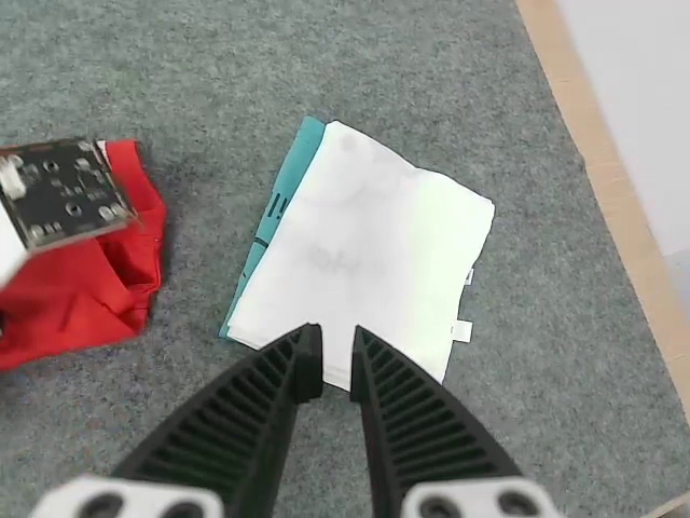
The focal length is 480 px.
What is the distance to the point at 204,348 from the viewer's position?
1.037 feet

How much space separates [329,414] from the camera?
0.327 m

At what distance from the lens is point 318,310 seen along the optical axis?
1.023 ft

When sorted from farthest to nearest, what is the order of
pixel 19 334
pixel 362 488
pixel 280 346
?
pixel 362 488
pixel 19 334
pixel 280 346

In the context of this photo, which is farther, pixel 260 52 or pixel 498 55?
pixel 498 55

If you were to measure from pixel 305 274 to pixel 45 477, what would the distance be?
0.609ft

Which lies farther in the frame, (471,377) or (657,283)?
(657,283)

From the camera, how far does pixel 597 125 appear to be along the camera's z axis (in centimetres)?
48.2

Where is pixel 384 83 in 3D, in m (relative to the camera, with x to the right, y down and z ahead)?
(0.024, -0.152, 0.420)

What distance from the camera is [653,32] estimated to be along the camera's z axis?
17.41 inches

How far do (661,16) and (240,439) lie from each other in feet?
1.695

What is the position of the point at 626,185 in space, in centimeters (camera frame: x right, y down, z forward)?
(26.2, -7.2, 47.1)

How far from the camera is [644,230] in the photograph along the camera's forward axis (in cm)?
46.0

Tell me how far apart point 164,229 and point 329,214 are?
0.369 feet

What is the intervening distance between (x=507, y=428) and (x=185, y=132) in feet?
1.059

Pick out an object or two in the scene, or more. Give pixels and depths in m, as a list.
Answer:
- folded teal shirt (283, 183): 0.341 m
- folded white shirt (367, 271): 0.326 m

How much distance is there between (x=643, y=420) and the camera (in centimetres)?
40.1

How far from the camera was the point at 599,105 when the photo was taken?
491 millimetres
